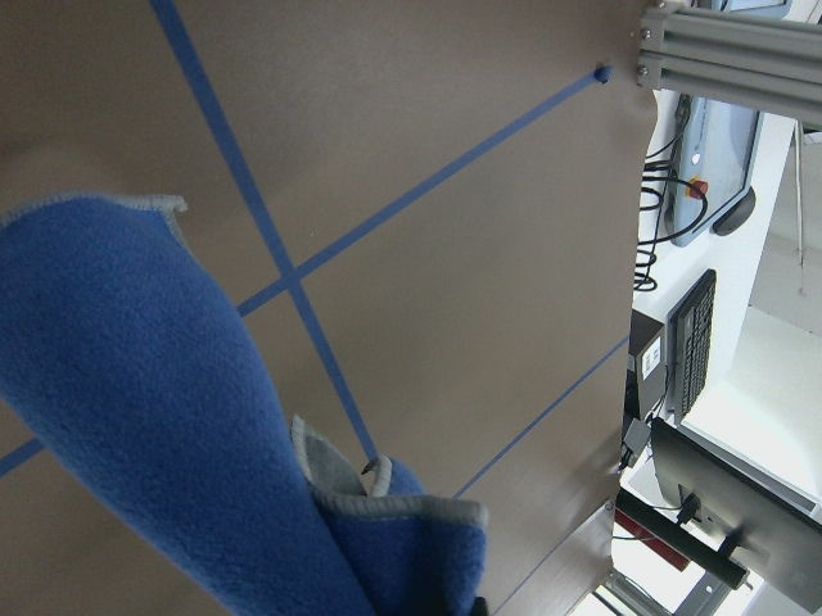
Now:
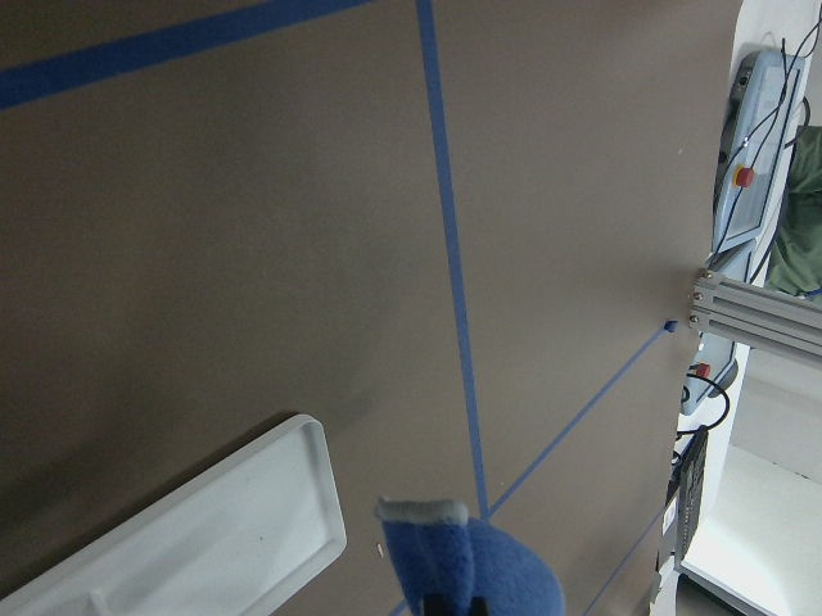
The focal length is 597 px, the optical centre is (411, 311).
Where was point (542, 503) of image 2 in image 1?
[404, 285]
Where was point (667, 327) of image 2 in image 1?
[598, 76]
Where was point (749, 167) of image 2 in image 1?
out of view
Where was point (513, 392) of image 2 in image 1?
[297, 95]
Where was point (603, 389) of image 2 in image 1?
[488, 141]
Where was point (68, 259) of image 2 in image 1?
out of view
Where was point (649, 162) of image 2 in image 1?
out of view
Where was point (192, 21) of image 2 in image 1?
out of view
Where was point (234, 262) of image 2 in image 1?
out of view
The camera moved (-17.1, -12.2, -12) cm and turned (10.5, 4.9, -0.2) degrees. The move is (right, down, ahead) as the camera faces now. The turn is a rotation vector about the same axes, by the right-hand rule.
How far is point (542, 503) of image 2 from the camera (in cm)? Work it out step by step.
Match in image 1: (404, 285)
Lens distortion: small
With the camera's turn undone = (404, 285) rotated by (-10.5, -4.9, 0.2) degrees = (352, 395)
Shift in x = 352 - 542 = -190 px
Pixels from centre = 352 - 411 = -59 px
Depth = (focal length · move right - pixels from centre · move ahead) / shift = (597 · (-17.1) - (-59) · (-12)) / (-190) = (-10208.7 - 708) / (-190) = -10916.7 / (-190) = 57.5 cm
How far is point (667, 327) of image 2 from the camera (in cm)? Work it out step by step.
Match in image 1: (598, 76)
Lens distortion: small
With the camera's turn undone = (598, 76) rotated by (-10.5, -4.9, 0.2) degrees = (536, 199)
Shift in x = 536 - 667 = -131 px
Pixels from centre = 536 - 411 = 125 px
Depth = (focal length · move right - pixels from centre · move ahead) / shift = (597 · (-17.1) - 125 · (-12)) / (-131) = (-10208.7 - (-1500)) / (-131) = -8708.7 / (-131) = 66.5 cm
